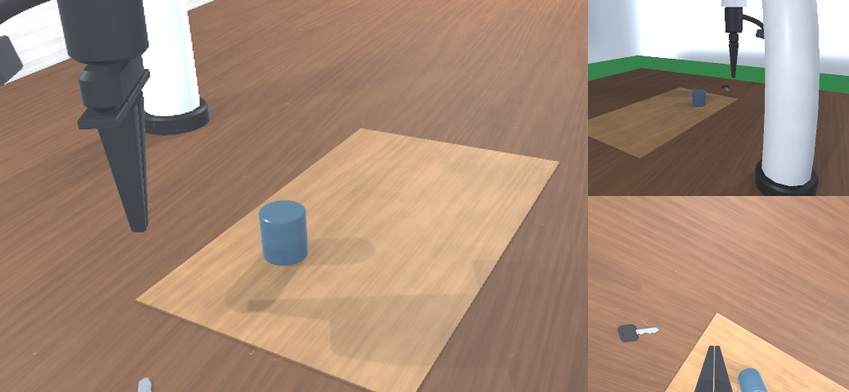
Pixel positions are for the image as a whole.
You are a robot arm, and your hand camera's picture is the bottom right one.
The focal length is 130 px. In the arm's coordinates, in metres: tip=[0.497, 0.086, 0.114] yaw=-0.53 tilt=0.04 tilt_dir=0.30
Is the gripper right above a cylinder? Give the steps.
Cylinder: pixel (753, 389)
Where the gripper would land: (713, 322)
Error right in the image ≈ 0.055 m
Error up in the image ≈ -0.080 m
Image right, in the arm's axes = (cos(yaw), sin(yaw)) = (cos(-0.53), sin(-0.53)) = (0.863, -0.506)
Image up, in the arm's axes = (-sin(yaw), cos(yaw)) = (0.506, 0.863)
Move = error right × image right + error up × image up = 0.055 × (0.863, -0.506) + (-0.080) × (0.506, 0.863) = (0.007, -0.097) m
New position = tip + move = (0.497, 0.086) + (0.007, -0.097) = (0.504, -0.011) m
Length of the move = √(0.007² + (-0.097)²) = 0.097 m
Lined up (within 0.02 m)? 0.097 ≥ 0.02, so no
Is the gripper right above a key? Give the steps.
Key: pixel (633, 332)
Where the gripper would land: (713, 322)
Error right in the image ≈ -0.120 m
Error up in the image ≈ -0.016 m
Image right, in the arm's axes = (cos(yaw), sin(yaw)) = (cos(-0.53), sin(-0.53)) = (0.863, -0.506)
Image up, in the arm's axes = (-sin(yaw), cos(yaw)) = (0.506, 0.863)
Move = error right × image right + error up × image up = -0.120 × (0.863, -0.506) + (-0.016) × (0.506, 0.863) = (-0.112, 0.047) m
New position = tip + move = (0.497, 0.086) + (-0.112, 0.047) = (0.385, 0.133) m
Length of the move = √((-0.112)² + 0.047²) = 0.121 m
Lined up (within 0.02 m)? 0.121 ≥ 0.02, so no
